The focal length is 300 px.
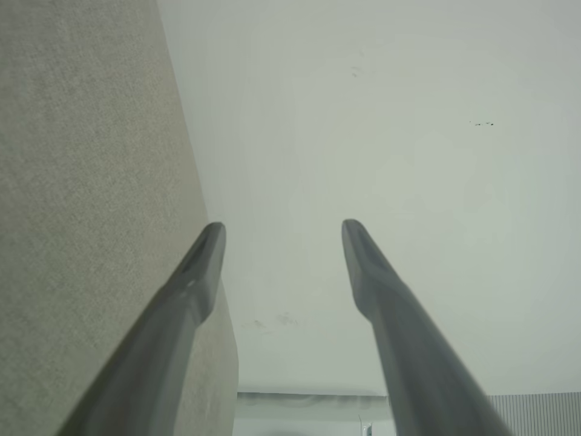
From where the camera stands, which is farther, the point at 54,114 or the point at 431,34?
the point at 431,34

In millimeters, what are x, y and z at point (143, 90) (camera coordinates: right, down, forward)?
(-127, -110, 251)

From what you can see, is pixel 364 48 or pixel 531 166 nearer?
pixel 364 48

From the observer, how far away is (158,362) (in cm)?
6.3

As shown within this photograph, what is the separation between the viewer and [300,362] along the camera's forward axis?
1.069 m

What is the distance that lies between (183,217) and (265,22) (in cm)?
34.9

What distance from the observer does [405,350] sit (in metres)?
0.064

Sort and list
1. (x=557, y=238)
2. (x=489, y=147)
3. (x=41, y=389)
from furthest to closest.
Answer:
(x=557, y=238)
(x=489, y=147)
(x=41, y=389)

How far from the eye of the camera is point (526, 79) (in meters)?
0.504

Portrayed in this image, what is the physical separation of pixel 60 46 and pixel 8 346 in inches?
6.31

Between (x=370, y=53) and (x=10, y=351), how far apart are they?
1.836 ft

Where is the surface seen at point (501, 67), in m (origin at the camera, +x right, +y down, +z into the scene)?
(0.374, -0.267, 0.495)

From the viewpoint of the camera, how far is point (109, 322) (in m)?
0.205

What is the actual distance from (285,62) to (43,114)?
1.389 feet

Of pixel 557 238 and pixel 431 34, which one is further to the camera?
pixel 557 238

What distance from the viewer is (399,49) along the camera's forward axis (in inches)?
19.06

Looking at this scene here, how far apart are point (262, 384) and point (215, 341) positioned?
853 mm

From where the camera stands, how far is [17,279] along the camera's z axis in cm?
14.0

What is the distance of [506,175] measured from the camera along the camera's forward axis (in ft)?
2.032

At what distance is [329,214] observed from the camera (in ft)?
2.247

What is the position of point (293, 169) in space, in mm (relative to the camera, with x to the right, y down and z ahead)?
(7, -102, 619)

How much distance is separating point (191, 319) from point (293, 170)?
558 mm

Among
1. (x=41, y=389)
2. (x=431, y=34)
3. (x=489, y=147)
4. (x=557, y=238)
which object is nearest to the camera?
(x=41, y=389)
